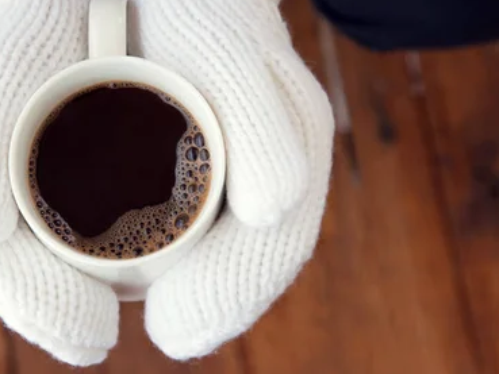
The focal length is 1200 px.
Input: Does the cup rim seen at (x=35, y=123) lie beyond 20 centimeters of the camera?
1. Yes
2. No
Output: 1
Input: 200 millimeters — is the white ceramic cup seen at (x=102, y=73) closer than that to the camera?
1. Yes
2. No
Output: 2
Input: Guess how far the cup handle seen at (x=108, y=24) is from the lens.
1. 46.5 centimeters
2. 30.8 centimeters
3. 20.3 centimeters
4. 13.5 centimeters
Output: 1
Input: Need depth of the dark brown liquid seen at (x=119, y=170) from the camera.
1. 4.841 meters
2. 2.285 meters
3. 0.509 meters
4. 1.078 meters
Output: 3
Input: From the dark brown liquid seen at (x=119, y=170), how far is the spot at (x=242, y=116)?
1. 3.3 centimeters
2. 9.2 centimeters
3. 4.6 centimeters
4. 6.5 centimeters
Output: 4
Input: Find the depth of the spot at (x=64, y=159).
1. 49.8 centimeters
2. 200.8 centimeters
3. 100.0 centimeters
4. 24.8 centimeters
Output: 1
